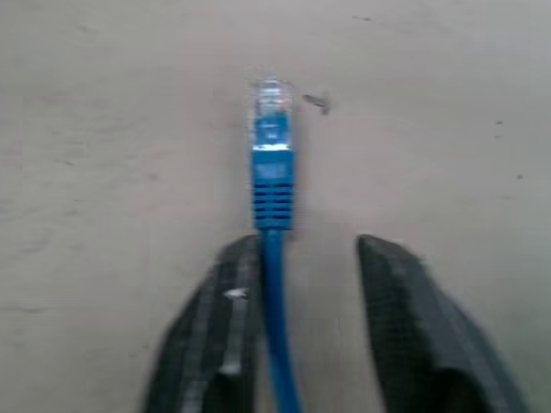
is point [90, 120] further away than 1.8 inches from cam
Answer yes or no.
yes

Which of point [72, 129] or point [385, 288] is the shorter distance from the camera?
That's point [385, 288].

How far off is point [165, 74] from whoever took this picture?
That's 4.5 inches.

Report the depth value at point [299, 248].
Roughly 4.1 inches.

